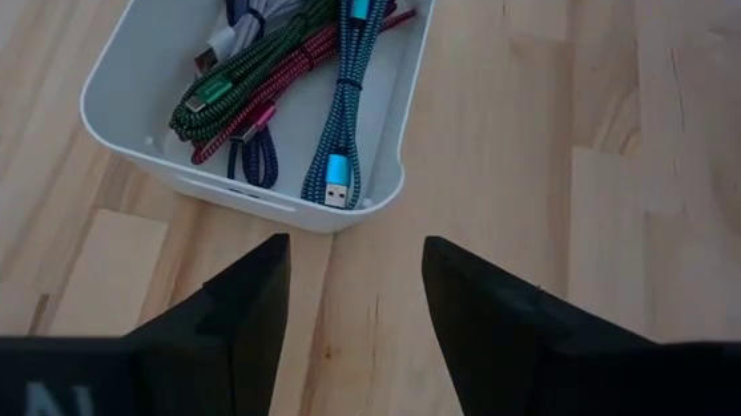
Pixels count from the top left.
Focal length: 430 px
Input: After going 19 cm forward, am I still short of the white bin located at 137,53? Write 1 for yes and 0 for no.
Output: 0
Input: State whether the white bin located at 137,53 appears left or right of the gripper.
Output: left
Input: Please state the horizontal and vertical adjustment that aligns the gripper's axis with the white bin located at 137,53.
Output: 9.9 cm to the left, then 4.4 cm up
